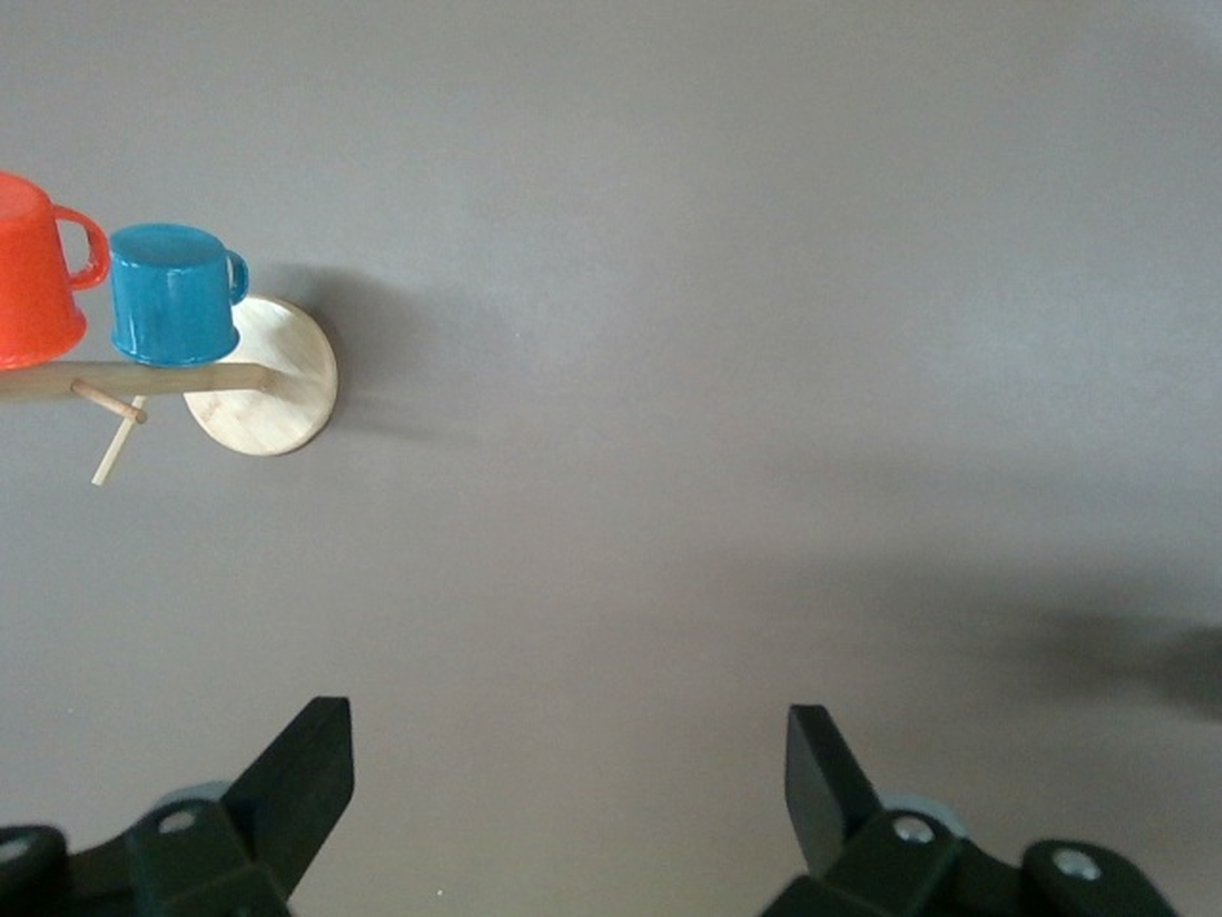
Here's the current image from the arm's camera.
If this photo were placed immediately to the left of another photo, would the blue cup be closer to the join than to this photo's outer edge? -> no
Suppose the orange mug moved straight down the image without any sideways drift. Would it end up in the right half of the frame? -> no
